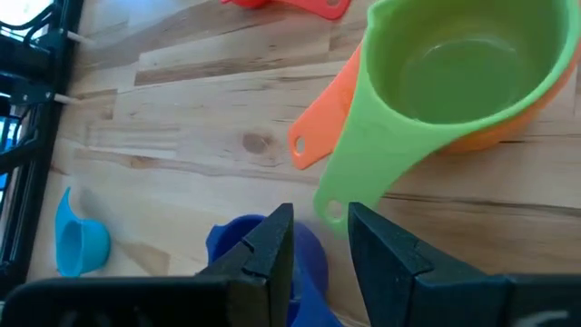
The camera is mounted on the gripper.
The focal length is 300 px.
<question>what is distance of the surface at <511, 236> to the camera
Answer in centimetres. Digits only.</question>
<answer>15.3</answer>
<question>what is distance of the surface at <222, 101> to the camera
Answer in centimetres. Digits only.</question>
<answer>28.4</answer>
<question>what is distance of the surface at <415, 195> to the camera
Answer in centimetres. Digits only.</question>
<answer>18.2</answer>
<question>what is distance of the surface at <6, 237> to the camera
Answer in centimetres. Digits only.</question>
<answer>48.7</answer>
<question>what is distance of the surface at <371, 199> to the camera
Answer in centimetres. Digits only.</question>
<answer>14.3</answer>
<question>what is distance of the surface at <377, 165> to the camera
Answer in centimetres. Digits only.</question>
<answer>13.8</answer>
